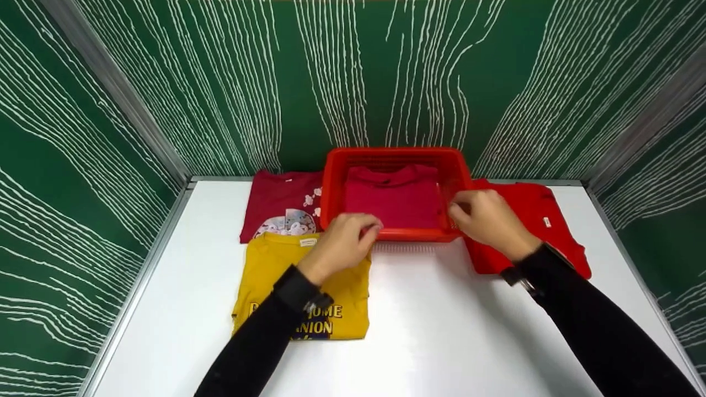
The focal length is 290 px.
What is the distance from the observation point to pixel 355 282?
63.9cm

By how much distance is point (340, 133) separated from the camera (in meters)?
0.75

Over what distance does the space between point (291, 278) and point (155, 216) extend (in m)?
0.57

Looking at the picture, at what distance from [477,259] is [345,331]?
1.097 ft

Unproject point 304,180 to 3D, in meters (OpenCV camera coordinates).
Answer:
(-0.100, -0.058, 0.835)

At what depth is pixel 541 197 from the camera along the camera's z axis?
75.2cm

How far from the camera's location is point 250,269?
67.1 cm

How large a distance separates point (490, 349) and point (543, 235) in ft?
1.03

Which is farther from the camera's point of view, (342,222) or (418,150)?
(418,150)

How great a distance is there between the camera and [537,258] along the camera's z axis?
0.44 meters

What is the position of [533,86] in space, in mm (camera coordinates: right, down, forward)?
(406, -238, 609)

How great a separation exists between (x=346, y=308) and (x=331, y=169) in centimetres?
33.1

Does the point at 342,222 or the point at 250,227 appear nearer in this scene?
the point at 342,222

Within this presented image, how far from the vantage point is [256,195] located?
2.701ft

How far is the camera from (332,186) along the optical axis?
28.39 inches

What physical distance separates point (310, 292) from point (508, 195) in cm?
58.8

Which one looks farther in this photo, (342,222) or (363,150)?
(363,150)

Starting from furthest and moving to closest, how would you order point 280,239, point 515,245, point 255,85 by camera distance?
point 280,239 > point 255,85 > point 515,245

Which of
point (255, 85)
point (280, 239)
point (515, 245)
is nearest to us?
point (515, 245)

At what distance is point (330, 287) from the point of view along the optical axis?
0.63 meters

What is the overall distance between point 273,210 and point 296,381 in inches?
16.02

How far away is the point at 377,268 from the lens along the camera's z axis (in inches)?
26.74

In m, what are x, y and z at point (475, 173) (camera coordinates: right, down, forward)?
(0.389, -0.079, 0.834)
